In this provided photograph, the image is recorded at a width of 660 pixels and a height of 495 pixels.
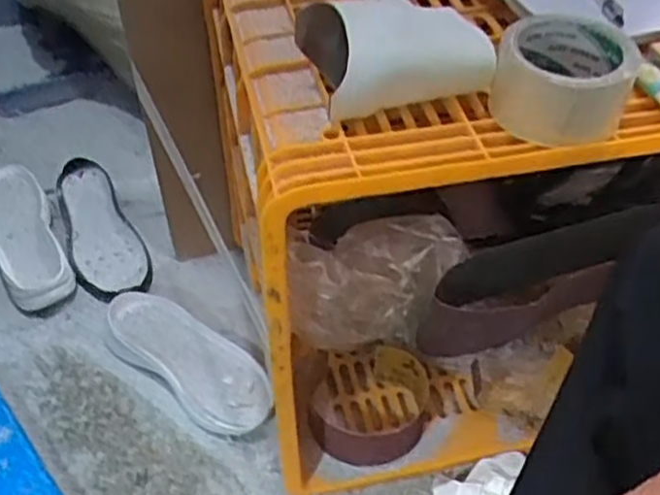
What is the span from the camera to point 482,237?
1.029 metres

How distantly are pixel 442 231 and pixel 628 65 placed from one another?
443 millimetres

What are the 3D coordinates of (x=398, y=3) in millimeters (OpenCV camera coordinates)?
(51, -181, 555)

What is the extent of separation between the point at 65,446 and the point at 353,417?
34.9 cm

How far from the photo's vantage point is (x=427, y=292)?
909 millimetres

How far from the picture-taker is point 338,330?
2.837ft

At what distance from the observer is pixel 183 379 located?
93.4 centimetres

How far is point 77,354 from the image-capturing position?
99.1 cm

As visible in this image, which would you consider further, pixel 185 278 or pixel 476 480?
pixel 185 278

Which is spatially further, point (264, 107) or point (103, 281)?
point (103, 281)

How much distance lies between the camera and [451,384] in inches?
36.88

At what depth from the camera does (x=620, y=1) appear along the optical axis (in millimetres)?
654

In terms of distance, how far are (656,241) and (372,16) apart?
25.0cm

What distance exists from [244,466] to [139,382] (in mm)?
182

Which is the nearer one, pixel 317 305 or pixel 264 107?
pixel 264 107

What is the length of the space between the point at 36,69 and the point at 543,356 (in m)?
0.984

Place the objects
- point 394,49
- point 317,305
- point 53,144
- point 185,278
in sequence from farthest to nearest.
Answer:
point 53,144 > point 185,278 > point 317,305 > point 394,49

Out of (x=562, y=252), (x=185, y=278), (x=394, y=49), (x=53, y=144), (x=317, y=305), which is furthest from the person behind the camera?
(x=53, y=144)

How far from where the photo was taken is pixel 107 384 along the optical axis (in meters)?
0.955

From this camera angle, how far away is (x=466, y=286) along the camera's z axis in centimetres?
95.0

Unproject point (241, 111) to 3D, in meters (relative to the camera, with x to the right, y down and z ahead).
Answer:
(-0.078, -0.120, 0.654)

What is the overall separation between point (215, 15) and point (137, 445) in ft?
1.669

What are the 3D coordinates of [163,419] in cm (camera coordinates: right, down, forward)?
(-20.6, 21.4, 92.1)
